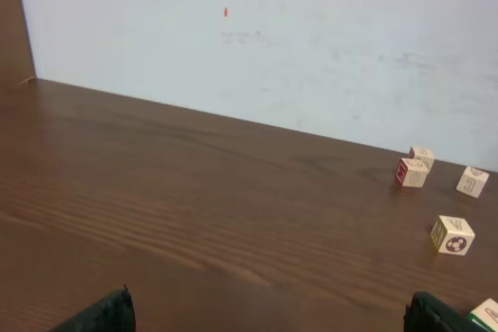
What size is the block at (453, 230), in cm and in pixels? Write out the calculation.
Actual size ≈ 4.0 cm
Edges: (450, 254), (455, 217)
Size in pixels = √((455 − 450)² + (254 − 217)²) = 37 px
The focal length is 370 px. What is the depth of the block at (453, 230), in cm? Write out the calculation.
Distance from the camera = focal length × actual size ÷ size in pixels = 370 × 4.0 ÷ 37 = 40.0 cm
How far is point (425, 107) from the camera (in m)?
0.556
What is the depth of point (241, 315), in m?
0.294
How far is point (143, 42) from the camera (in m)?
0.594
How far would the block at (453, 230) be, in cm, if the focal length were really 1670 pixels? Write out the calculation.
Distance from the camera = focal length × actual size ÷ size in pixels = 1670 × 4.0 ÷ 37 = 180.5 cm
